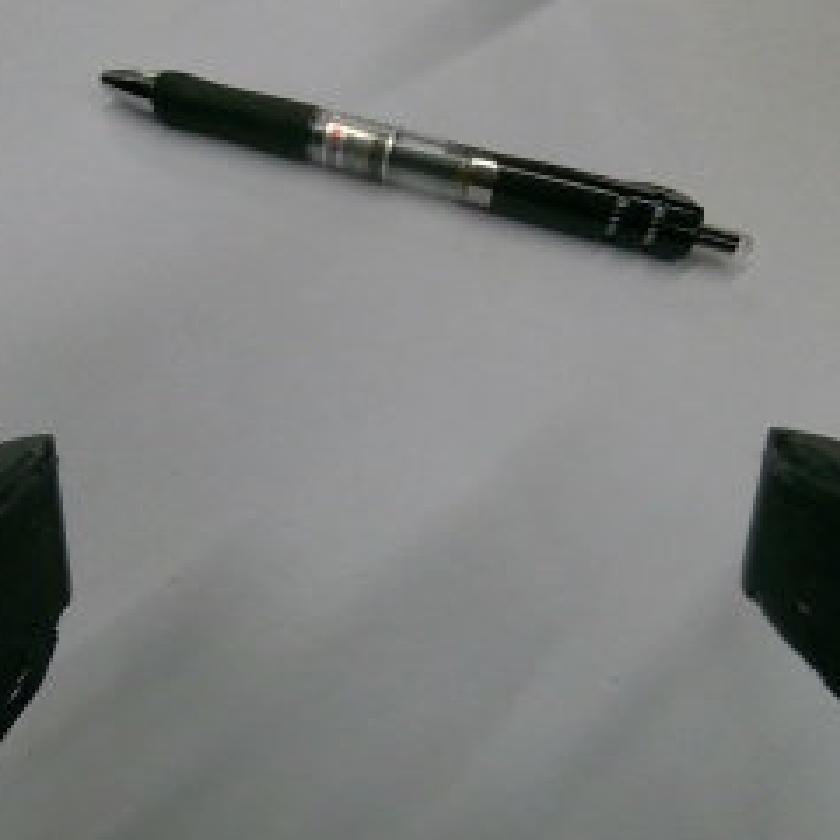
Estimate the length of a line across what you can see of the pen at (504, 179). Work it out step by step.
True span ≈ 15.1 cm
Edge pixels: (107, 73), (746, 245)
Apparent span = √((746 - 107)² + (245 - 73)²) = 662 px
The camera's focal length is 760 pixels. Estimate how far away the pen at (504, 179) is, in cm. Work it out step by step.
Depth = focal length × true span / apparent span = 760 × 15.1 / 662 = 17.3 cm
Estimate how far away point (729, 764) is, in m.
0.113
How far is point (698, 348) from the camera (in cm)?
15.1
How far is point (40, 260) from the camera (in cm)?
16.3
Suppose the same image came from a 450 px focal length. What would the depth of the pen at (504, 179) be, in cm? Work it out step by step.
Depth = focal length × true span / apparent span = 450 × 15.1 / 662 = 10.3 cm
